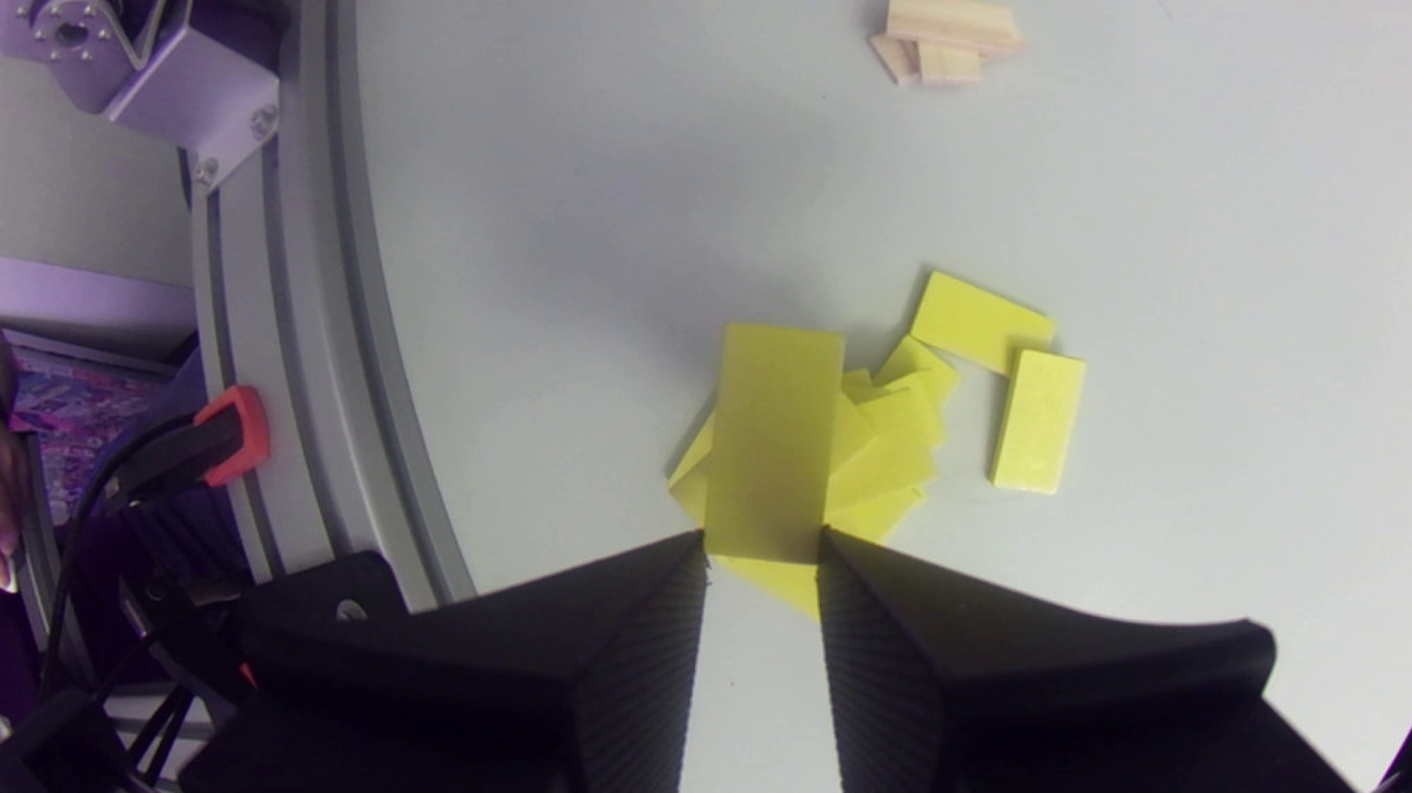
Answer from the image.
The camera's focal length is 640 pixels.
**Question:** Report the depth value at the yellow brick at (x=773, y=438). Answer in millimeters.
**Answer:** From the viewpoint of this photo, the yellow brick at (x=773, y=438) is 128 millimeters away.

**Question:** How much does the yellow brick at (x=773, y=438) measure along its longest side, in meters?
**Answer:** Based on the photo, the length of the yellow brick at (x=773, y=438) is estimated at 0.048 meters.

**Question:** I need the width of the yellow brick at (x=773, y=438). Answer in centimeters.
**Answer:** The width of the yellow brick at (x=773, y=438) is 2.4 centimeters.

